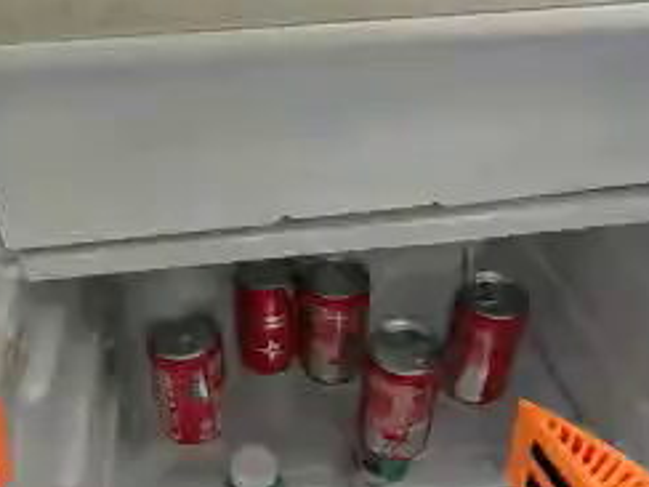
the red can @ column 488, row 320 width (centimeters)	5.1
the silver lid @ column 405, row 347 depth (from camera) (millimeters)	460
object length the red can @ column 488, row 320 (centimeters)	10.9
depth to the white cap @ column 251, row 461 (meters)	0.516
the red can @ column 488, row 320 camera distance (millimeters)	480
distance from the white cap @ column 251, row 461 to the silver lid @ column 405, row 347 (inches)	6.3
